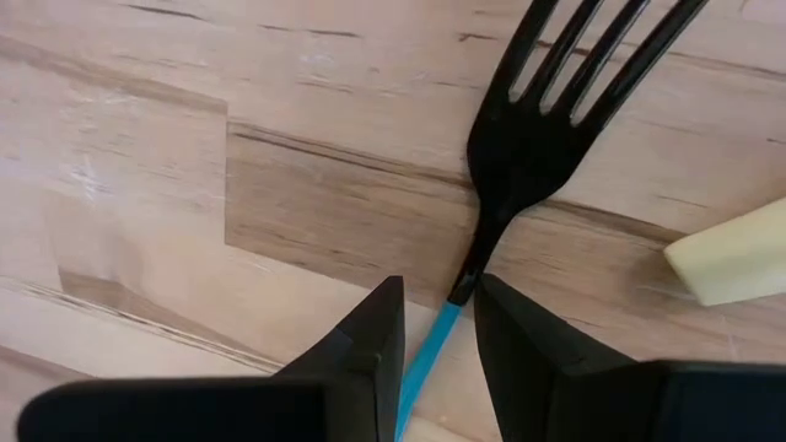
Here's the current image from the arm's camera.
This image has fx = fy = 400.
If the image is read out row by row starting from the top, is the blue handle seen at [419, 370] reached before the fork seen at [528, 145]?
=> no
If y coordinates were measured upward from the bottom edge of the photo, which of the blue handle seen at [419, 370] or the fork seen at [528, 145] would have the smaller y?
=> the blue handle
